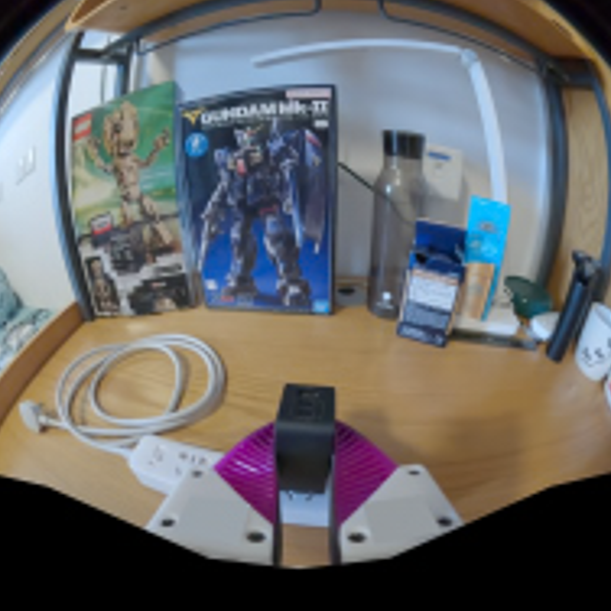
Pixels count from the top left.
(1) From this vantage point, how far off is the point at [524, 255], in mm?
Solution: ~464mm.
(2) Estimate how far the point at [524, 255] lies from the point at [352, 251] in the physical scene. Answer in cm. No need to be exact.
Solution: ~39cm.
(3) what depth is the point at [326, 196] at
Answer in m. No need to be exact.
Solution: ~0.31m.
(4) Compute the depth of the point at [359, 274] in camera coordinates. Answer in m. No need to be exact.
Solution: ~0.53m.
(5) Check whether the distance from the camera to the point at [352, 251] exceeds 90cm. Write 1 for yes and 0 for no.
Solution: 0
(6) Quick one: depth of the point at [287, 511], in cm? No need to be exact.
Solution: ~15cm.
